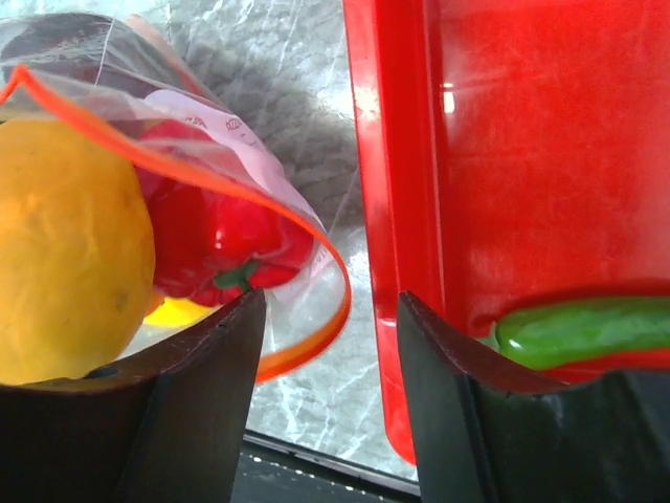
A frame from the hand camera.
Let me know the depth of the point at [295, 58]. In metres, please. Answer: around 0.253 m
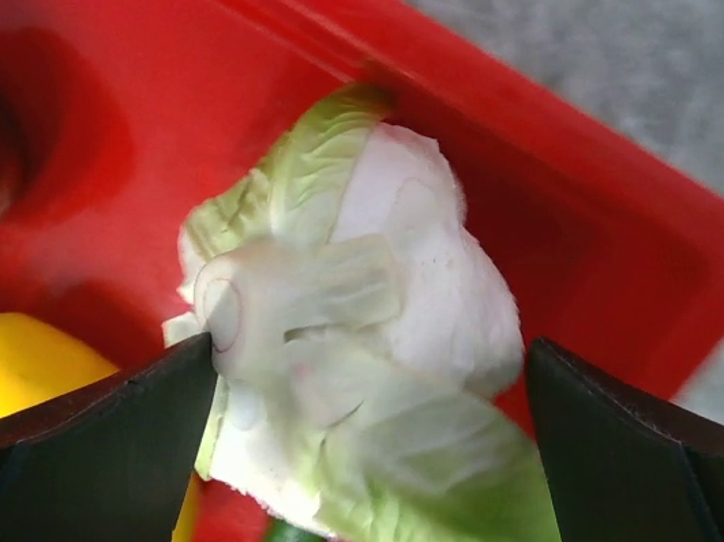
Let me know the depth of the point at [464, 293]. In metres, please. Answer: around 0.127 m
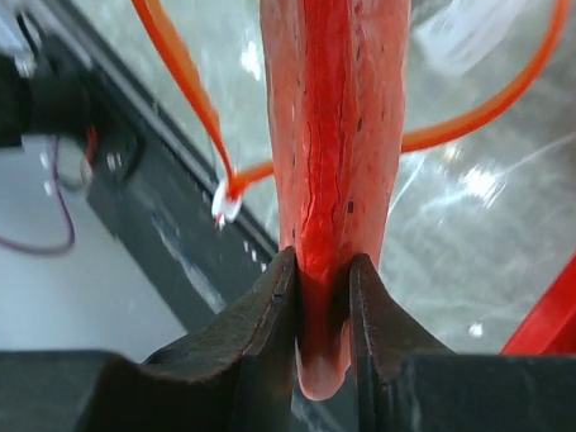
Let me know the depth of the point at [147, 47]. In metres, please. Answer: around 0.461 m
